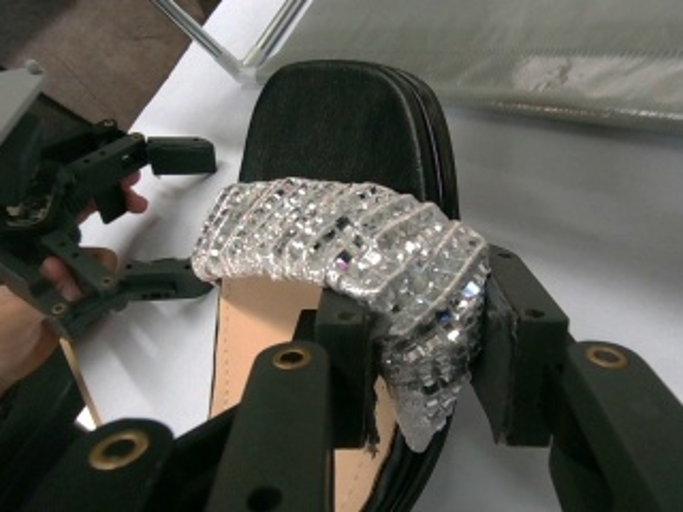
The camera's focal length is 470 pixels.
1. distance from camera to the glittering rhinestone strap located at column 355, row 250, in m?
0.085 meters
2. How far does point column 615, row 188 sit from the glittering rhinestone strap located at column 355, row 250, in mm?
101 millimeters
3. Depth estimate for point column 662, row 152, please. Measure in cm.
13.3 centimeters
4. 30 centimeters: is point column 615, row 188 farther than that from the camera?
No
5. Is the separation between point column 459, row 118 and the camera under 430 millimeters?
Yes
